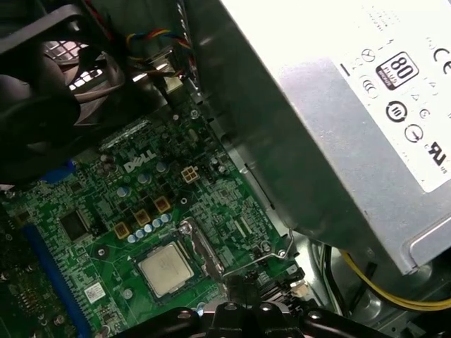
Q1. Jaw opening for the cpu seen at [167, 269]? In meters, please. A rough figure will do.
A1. Around 0.03 m

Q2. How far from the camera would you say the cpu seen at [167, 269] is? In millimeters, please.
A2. Around 211 mm

